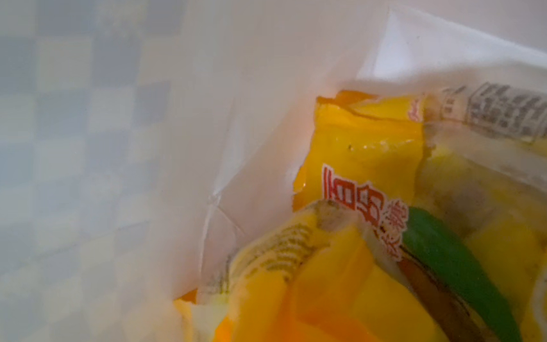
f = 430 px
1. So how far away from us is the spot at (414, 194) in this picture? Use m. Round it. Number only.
0.14
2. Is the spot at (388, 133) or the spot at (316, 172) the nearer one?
spot at (388, 133)
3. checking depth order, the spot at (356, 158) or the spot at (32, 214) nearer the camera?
spot at (32, 214)
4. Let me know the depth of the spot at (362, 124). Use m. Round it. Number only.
0.16
